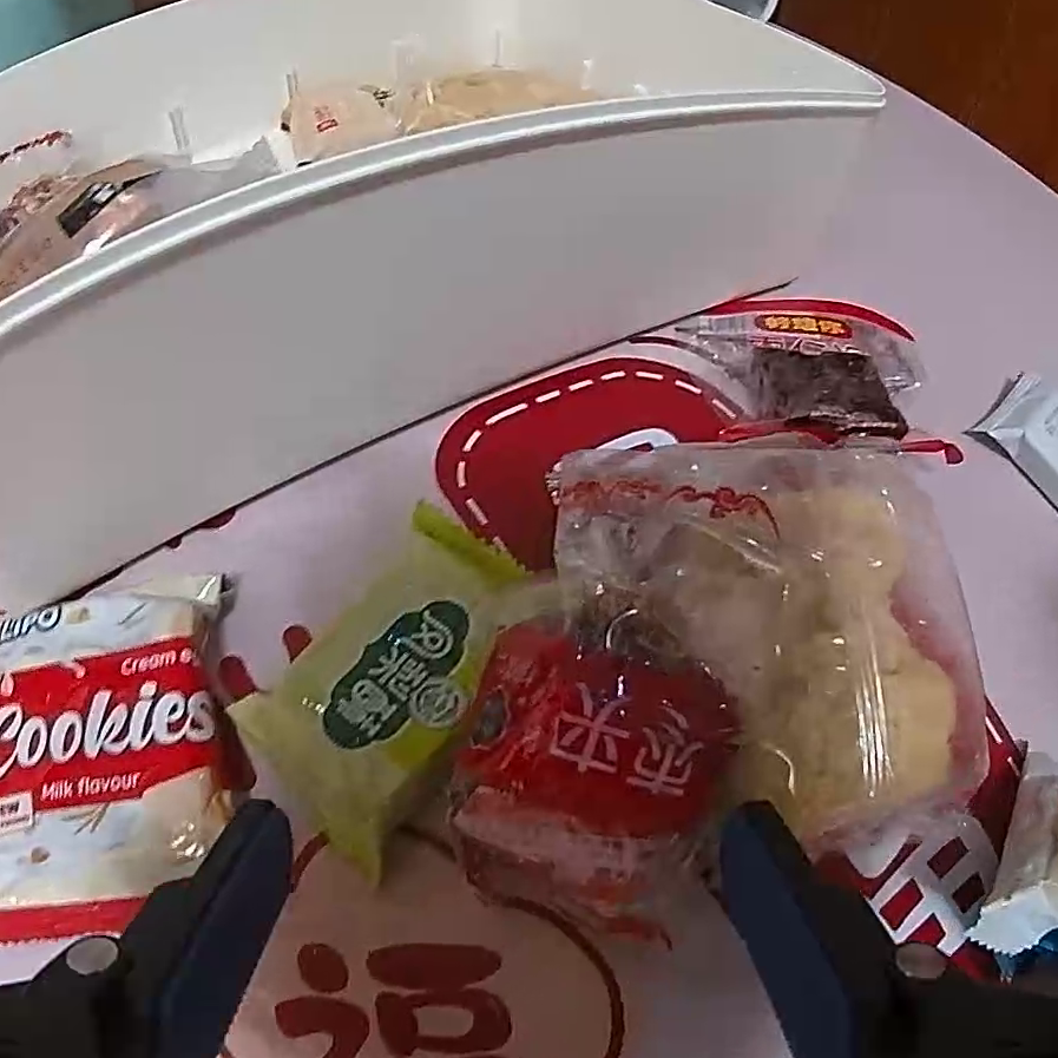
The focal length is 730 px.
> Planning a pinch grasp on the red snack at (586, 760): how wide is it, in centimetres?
4.2 centimetres
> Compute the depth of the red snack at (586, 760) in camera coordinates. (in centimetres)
11.0 centimetres
